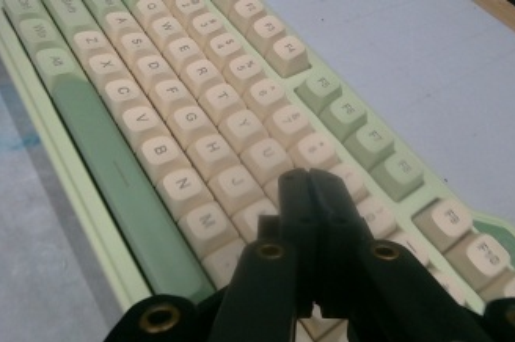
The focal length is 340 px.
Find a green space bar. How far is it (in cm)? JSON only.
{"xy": [171, 270], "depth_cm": 11.8}
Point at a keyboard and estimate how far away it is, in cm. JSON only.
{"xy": [182, 98], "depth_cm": 15.6}
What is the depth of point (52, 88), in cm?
15.4
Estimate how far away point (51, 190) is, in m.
0.154
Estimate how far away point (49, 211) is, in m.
0.149
